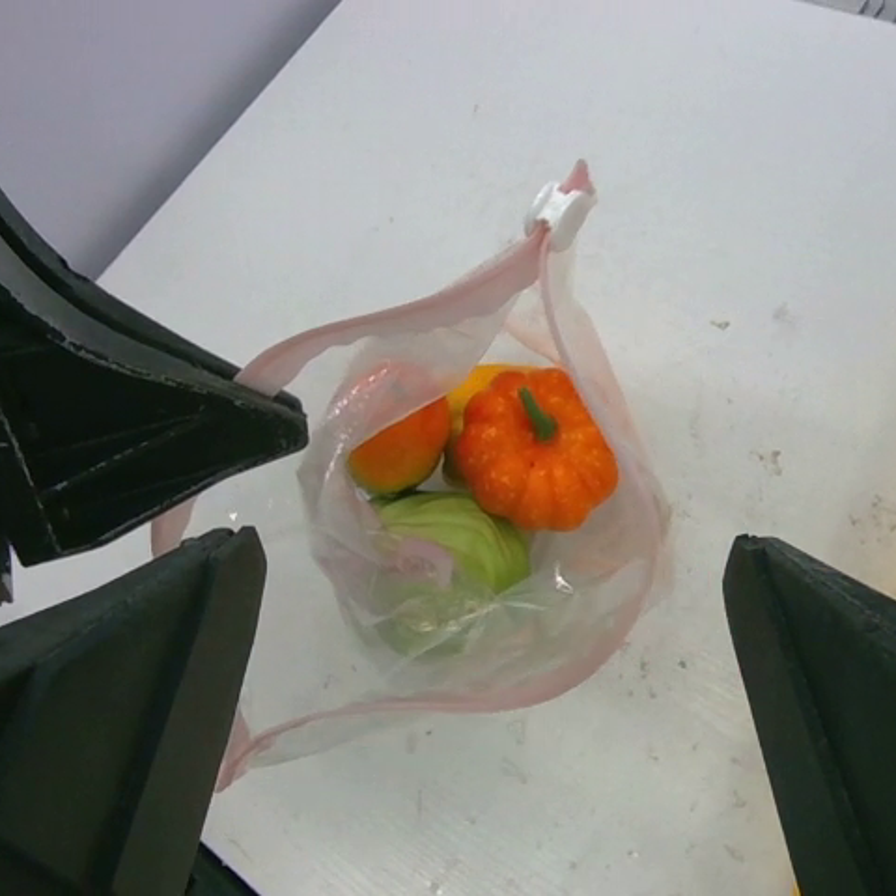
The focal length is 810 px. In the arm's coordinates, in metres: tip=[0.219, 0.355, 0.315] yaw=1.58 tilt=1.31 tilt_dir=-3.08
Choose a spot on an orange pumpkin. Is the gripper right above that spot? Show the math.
Orange pumpkin: at (532, 456)
Where the gripper would land: (626, 725)
Gap right in the picture ≈ -0.027 m
Gap up in the picture ≈ 0.109 m
Picture right, in the arm's axes = (cos(yaw), sin(yaw)) = (cos(1.58), sin(1.58)) = (-0.009, 1.000)
Picture up, in the arm's axes = (-sin(yaw), cos(yaw)) = (-1.000, -0.009)
Move = gap right × picture right + gap up × picture up = -0.027 × (-0.009, 1.000) + 0.109 × (-1.000, -0.009) = (-0.109, -0.028) m
New position = tip + move = (0.219, 0.355) + (-0.109, -0.028) = (0.110, 0.327) m
Length of the move = √((-0.109)² + (-0.028)²) = 0.113 m
Lined up (within 0.02 m)? 0.113 ≥ 0.02, so no
